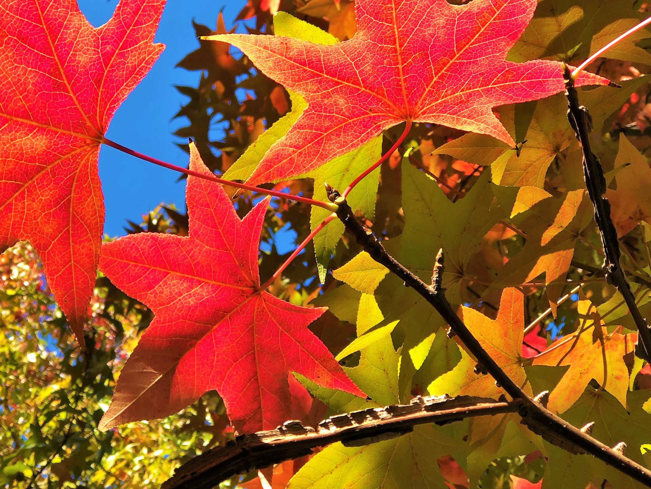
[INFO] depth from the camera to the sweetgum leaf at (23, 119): 0.230 m
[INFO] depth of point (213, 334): 0.246 m
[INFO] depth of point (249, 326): 0.249 m
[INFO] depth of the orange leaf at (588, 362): 0.279 m
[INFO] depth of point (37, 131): 0.232 m
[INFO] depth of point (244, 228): 0.247 m
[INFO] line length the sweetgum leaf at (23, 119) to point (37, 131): 0.006 m
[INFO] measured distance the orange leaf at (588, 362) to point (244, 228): 0.152 m
